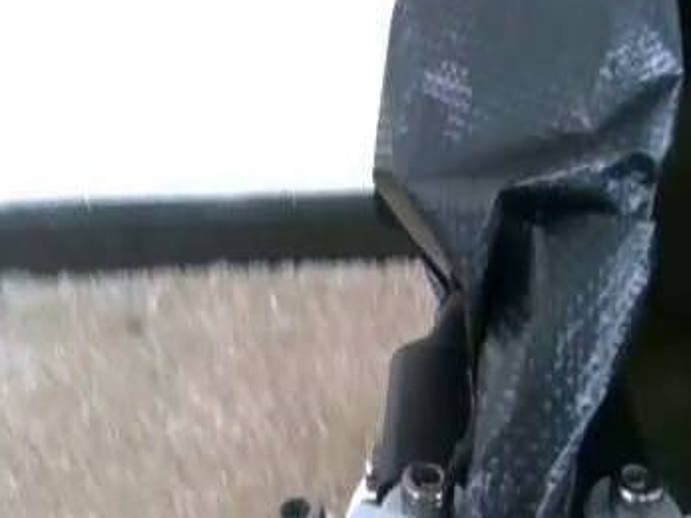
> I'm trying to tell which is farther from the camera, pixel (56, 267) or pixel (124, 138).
pixel (56, 267)
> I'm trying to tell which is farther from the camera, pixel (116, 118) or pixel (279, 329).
pixel (279, 329)
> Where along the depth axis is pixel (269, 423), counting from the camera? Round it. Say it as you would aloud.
forty-two centimetres
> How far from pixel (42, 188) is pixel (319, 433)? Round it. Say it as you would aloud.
nineteen centimetres
